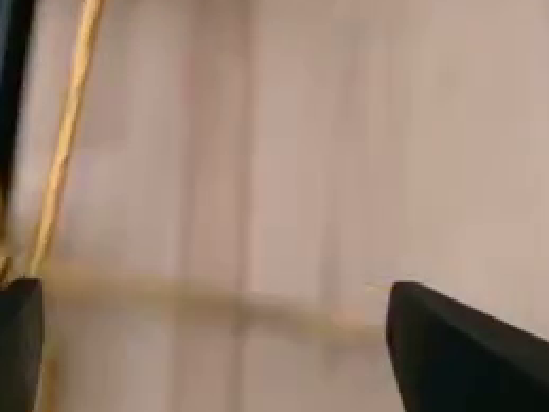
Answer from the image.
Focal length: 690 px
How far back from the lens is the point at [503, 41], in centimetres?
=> 22.1
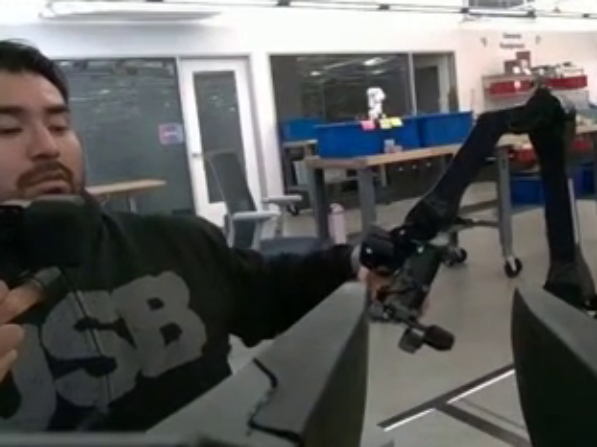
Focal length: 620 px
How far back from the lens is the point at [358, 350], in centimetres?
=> 8.7
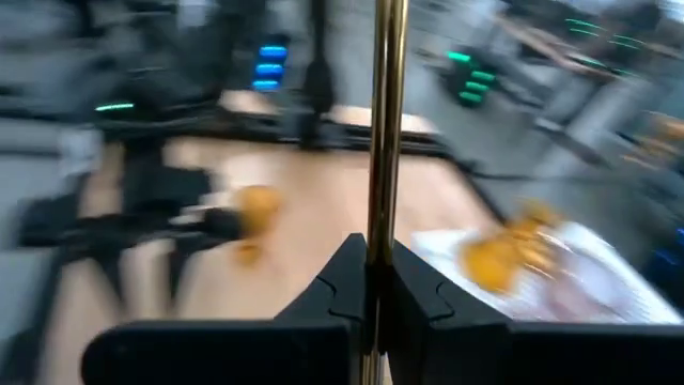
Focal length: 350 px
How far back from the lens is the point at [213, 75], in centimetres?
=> 35.3
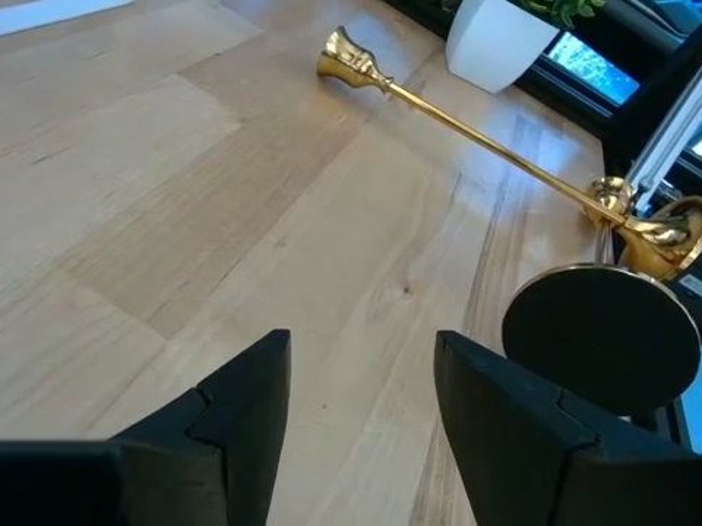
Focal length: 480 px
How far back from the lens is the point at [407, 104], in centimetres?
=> 34.6
